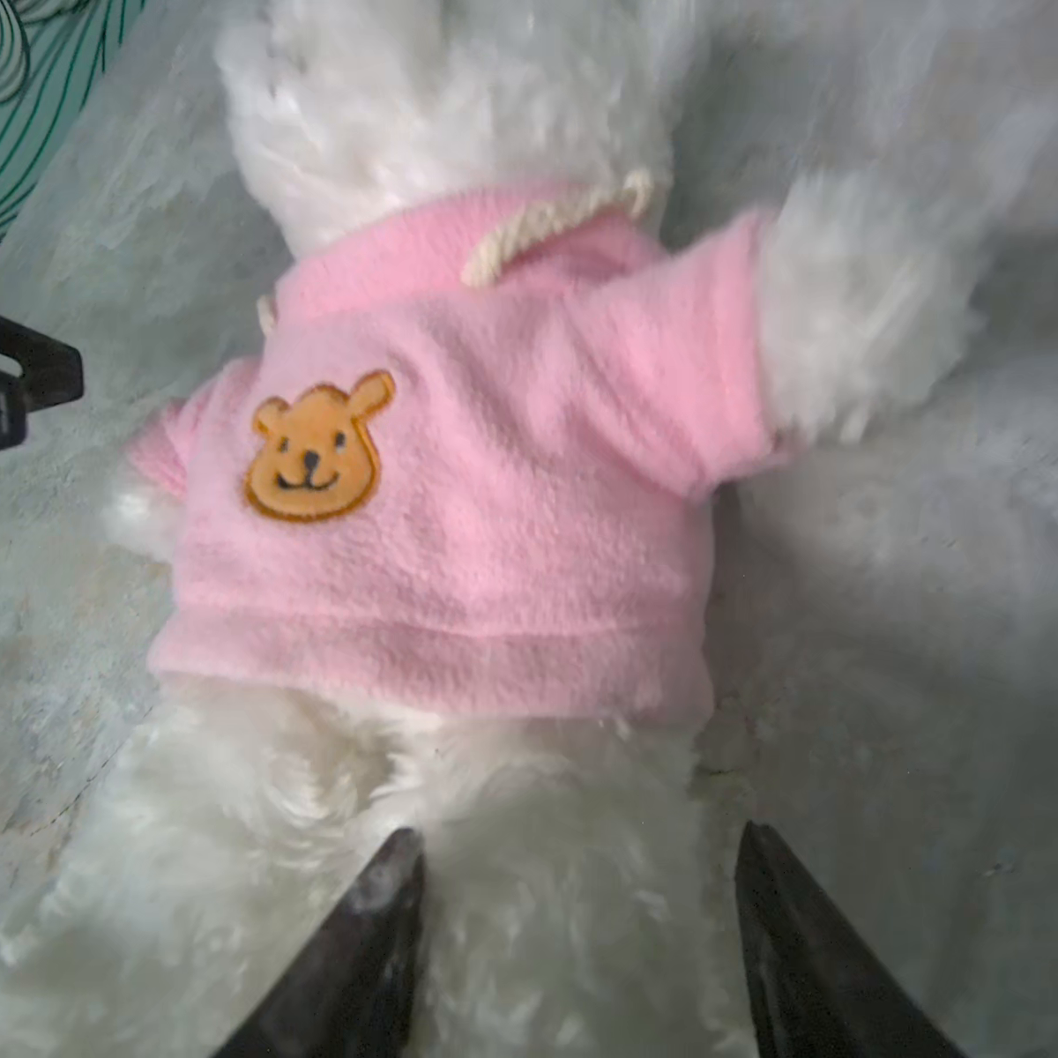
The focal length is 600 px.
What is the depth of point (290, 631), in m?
0.11
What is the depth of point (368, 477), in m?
0.12
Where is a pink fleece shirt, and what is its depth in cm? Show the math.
Position in the image: (504, 585)
Opposite edges: (428, 709), (480, 193)
Apparent span = √((480 - 428)² + (709 - 193)²) = 519 px
Physical span ≈ 10.1 cm
Distance = focal length · physical span / apparent span = 600 · 10.1 / 519 = 11.7 cm
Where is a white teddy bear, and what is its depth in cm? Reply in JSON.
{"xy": [422, 497], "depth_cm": 11.4}
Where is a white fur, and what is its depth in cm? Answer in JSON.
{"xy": [392, 100], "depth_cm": 14.0}
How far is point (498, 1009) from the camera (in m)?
0.08
